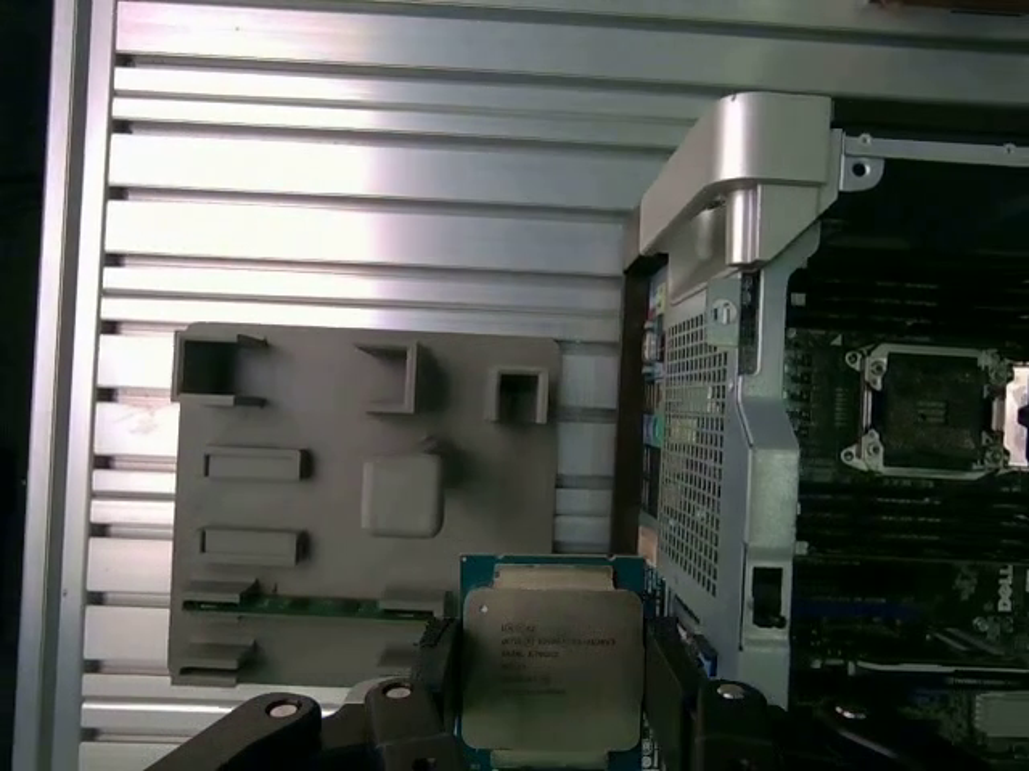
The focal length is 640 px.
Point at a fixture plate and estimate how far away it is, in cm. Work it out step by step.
Pixel: (323, 484)
Edge pixels: (175, 503), (553, 512)
Span in the image = √((553 − 175)² + (512 − 503)²) = 378 px
Real span ≈ 21.8 cm
Depth = focal length × real span / span in the image = 640 × 21.8 / 378 = 36.9 cm
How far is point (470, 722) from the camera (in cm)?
15.0
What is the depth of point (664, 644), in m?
0.139
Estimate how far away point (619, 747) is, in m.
0.149
